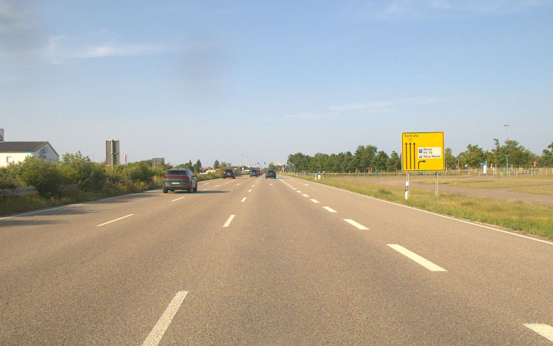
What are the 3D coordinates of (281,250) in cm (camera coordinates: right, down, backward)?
(9, 145, -1043)

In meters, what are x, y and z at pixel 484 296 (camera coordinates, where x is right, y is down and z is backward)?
(2.60, 1.47, -6.60)

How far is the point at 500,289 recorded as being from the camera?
6.98m

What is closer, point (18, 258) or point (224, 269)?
point (224, 269)

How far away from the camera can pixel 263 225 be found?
603 inches

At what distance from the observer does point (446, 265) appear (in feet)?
28.9

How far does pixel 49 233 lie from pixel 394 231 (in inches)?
342

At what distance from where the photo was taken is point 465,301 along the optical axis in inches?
251

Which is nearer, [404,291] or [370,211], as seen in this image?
[404,291]

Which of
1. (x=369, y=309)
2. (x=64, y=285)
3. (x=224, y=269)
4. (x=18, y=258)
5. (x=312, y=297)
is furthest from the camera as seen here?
(x=18, y=258)

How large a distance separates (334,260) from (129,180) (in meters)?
32.3

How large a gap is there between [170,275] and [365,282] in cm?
289

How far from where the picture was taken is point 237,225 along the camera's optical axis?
15.3m

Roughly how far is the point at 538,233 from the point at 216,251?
825 cm

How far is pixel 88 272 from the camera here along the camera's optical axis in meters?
8.24

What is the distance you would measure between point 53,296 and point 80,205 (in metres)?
18.2

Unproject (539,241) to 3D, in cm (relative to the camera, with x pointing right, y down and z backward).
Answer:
(599, 148, -1196)

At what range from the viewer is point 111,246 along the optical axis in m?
11.0

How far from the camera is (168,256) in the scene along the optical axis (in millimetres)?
9749

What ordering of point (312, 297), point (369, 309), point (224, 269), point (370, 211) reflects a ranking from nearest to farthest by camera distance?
1. point (369, 309)
2. point (312, 297)
3. point (224, 269)
4. point (370, 211)

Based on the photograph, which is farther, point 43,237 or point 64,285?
point 43,237

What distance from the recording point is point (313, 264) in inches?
345

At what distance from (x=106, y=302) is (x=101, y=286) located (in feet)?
3.02
